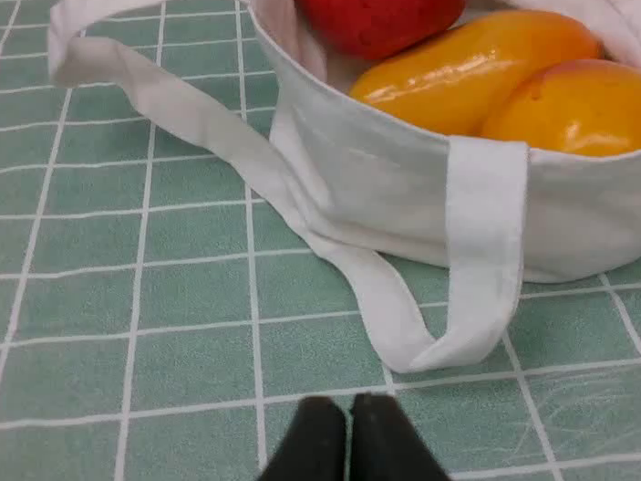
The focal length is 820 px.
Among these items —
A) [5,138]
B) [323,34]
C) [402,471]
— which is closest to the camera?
[402,471]

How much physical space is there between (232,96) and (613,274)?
21.4 centimetres

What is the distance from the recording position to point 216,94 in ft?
1.437

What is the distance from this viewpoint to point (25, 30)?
499 millimetres

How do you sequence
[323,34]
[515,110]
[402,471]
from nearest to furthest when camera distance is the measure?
[402,471] → [515,110] → [323,34]

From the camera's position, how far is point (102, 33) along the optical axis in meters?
0.490

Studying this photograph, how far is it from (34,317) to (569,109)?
0.215 m

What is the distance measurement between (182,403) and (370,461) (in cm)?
20.5

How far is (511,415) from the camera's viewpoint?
0.926ft

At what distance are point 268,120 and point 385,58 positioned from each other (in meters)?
0.080

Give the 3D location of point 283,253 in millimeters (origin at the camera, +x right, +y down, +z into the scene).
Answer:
(-16, 5, 347)

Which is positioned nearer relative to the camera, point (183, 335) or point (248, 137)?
point (183, 335)

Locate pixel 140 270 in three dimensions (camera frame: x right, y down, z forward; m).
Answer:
(-0.074, 0.012, 0.341)

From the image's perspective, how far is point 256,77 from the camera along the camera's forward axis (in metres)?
0.450

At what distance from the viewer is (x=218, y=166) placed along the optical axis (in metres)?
0.393

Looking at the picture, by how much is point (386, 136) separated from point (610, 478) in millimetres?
133

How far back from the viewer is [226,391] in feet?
0.961

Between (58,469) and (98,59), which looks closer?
(58,469)

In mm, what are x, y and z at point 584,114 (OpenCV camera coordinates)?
(91, -44, 285)

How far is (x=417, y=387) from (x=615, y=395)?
6.9cm

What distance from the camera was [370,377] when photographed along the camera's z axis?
296 mm

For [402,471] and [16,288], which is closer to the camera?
[402,471]

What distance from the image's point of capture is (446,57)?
0.343 meters
